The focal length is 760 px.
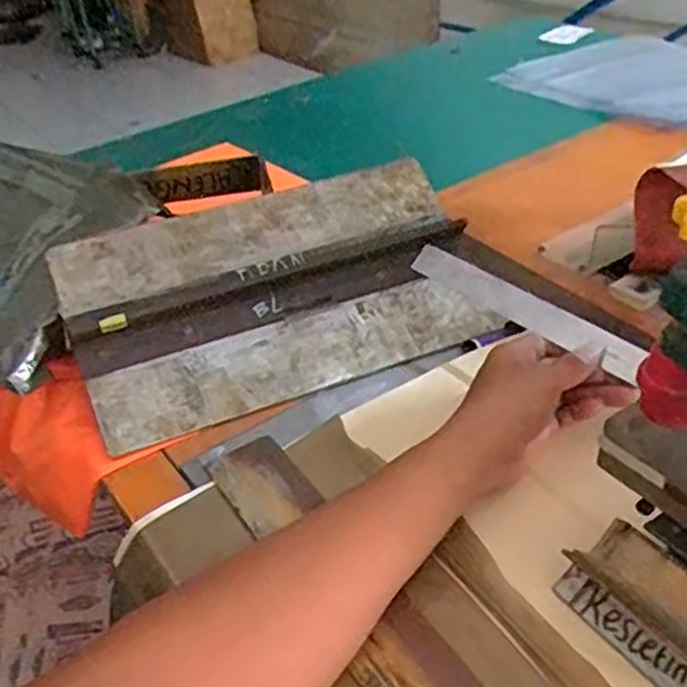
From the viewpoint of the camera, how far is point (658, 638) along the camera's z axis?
413mm

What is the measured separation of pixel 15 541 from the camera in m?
1.237

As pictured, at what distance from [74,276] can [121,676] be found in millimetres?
373

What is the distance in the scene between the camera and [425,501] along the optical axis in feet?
1.533

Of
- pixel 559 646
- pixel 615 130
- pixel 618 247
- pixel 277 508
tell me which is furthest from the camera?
pixel 615 130

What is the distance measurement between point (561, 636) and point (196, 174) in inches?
23.28

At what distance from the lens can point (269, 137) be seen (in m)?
1.246

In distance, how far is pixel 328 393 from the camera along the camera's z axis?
24.69 inches

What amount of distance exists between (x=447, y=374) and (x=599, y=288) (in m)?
0.202

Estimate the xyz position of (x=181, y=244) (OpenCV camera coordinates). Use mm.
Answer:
(-144, -88, 675)

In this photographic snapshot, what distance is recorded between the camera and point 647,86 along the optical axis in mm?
1219

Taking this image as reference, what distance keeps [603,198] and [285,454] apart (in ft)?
2.034

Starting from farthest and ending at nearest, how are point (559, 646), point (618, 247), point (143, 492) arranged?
point (618, 247) → point (143, 492) → point (559, 646)

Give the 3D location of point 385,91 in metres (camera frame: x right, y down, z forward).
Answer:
(0.075, -0.456, 1.396)

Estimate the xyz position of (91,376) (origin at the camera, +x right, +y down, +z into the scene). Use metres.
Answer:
(-0.208, 0.028, 0.623)

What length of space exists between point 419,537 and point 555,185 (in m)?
0.669

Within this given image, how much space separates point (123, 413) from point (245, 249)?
0.585 feet

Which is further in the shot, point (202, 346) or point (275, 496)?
point (202, 346)

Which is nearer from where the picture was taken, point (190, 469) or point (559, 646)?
point (559, 646)

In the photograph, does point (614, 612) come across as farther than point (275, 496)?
No

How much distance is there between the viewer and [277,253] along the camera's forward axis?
0.674 meters

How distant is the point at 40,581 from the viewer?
1.198 meters

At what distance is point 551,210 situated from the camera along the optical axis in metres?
0.976
